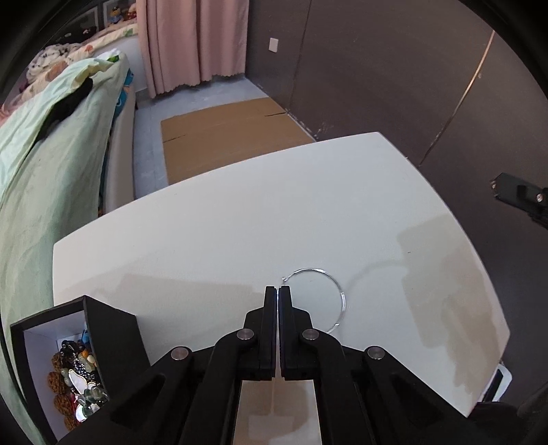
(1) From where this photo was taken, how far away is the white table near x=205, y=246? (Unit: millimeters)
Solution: 150 millimetres
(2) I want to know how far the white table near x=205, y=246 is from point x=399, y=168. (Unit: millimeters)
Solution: 234 millimetres
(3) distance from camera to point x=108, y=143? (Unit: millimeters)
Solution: 441 millimetres
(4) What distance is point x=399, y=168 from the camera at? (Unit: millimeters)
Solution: 217 millimetres
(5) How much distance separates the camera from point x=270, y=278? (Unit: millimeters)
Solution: 145 millimetres
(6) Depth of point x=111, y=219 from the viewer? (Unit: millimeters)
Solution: 148 millimetres
